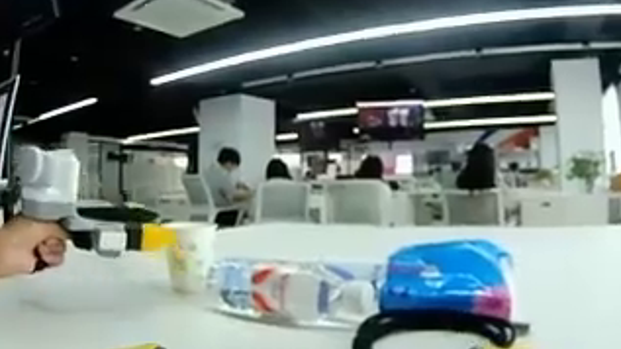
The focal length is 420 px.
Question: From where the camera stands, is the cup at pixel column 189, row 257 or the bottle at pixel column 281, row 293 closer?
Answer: The bottle.

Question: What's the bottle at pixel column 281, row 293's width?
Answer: 60 millimeters.

